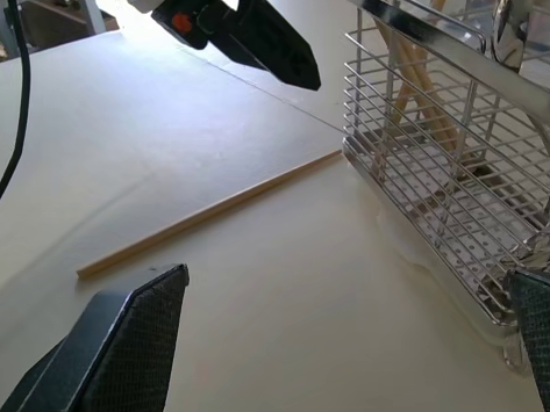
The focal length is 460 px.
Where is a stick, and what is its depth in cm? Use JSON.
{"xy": [147, 243], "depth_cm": 32.8}
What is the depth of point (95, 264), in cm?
31.3
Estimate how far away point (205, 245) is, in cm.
32.9
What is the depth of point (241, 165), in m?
0.404
